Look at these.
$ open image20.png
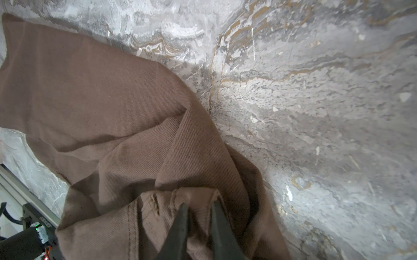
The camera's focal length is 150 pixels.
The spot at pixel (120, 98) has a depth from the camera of 17.7 cm.
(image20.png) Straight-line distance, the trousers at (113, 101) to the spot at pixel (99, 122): 3.7 cm.
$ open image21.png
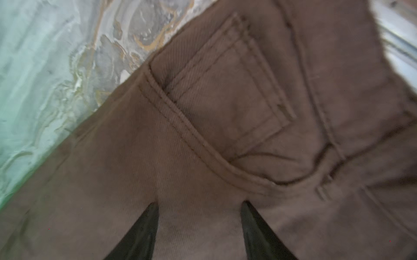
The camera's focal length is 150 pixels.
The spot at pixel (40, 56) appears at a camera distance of 10.3 cm.
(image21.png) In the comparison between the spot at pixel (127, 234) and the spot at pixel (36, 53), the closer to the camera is the spot at pixel (127, 234).
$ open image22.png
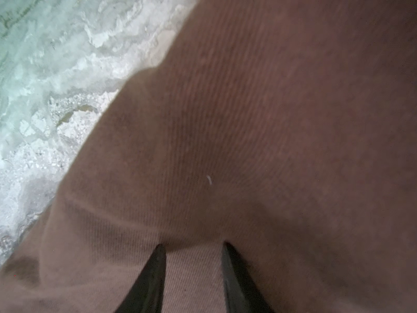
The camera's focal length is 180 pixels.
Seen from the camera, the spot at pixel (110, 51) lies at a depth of 9.8 cm.
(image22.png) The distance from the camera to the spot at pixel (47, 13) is 10.4 cm.
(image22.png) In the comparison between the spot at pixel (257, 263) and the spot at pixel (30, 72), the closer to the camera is the spot at pixel (257, 263).
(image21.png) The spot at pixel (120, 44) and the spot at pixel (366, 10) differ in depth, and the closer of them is the spot at pixel (366, 10).
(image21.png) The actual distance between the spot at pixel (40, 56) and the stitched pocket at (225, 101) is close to 13.3 cm.
